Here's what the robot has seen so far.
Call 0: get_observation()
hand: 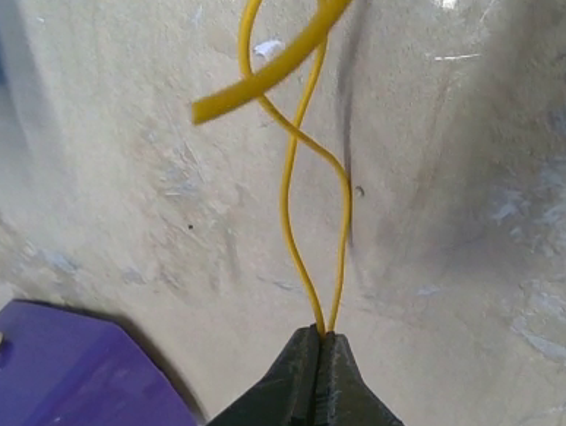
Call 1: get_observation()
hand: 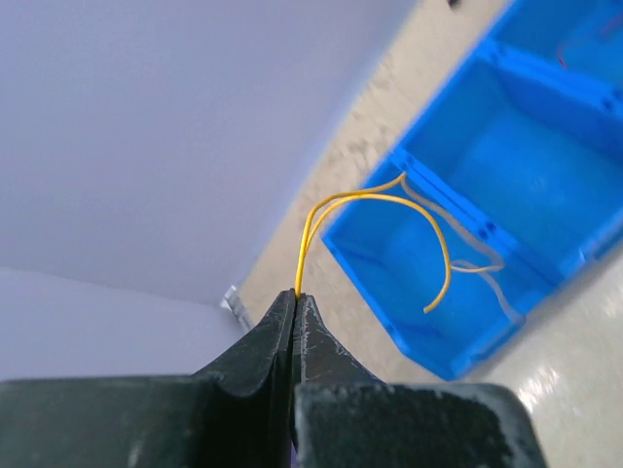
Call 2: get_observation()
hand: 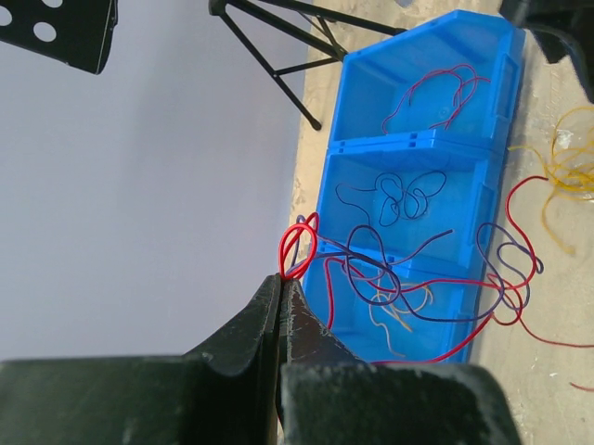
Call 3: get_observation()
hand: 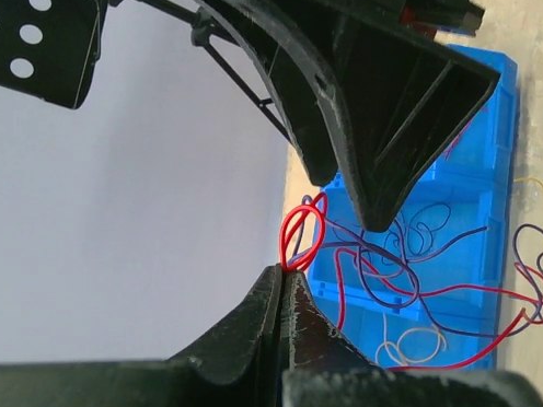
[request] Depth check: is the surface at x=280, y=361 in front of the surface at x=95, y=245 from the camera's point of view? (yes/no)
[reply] yes
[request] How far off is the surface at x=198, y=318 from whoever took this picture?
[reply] The camera depth at the surface at x=198, y=318 is 82 centimeters.
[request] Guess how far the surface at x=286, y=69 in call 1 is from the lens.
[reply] As far as I can tell, the surface at x=286, y=69 in call 1 is 66 centimeters from the camera.
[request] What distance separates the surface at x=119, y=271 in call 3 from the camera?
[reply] In camera coordinates, the surface at x=119, y=271 in call 3 has a depth of 77 centimeters.
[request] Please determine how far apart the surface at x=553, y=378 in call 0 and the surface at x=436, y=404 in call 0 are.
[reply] A string stretched from the surface at x=553, y=378 in call 0 to the surface at x=436, y=404 in call 0 would measure 5 centimeters.
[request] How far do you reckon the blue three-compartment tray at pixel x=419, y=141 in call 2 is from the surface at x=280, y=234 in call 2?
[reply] Measured point to point, the blue three-compartment tray at pixel x=419, y=141 in call 2 and the surface at x=280, y=234 in call 2 are 51 centimeters apart.
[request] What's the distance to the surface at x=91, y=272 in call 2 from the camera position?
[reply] Looking through the camera, the surface at x=91, y=272 in call 2 is about 67 centimeters away.
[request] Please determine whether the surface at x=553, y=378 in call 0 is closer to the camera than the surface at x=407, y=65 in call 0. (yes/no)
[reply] no
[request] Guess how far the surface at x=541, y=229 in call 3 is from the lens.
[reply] Looking through the camera, the surface at x=541, y=229 in call 3 is about 45 centimeters away.
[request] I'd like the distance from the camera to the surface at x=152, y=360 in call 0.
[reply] The distance between the lens and the surface at x=152, y=360 in call 0 is 30 centimeters.
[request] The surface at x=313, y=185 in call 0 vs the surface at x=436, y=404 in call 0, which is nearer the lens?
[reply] Of the surface at x=436, y=404 in call 0 and the surface at x=313, y=185 in call 0, the one nearer the lens is the surface at x=313, y=185 in call 0.
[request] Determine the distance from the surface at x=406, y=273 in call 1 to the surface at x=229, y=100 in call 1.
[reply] The Euclidean distance from the surface at x=406, y=273 in call 1 to the surface at x=229, y=100 in call 1 measures 41 centimeters.
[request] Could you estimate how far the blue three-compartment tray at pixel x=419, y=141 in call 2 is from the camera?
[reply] The depth of the blue three-compartment tray at pixel x=419, y=141 in call 2 is 43 centimeters.
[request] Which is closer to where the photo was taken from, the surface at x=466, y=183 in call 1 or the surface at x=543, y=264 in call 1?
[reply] Of the surface at x=543, y=264 in call 1 and the surface at x=466, y=183 in call 1, the one nearer the lens is the surface at x=543, y=264 in call 1.
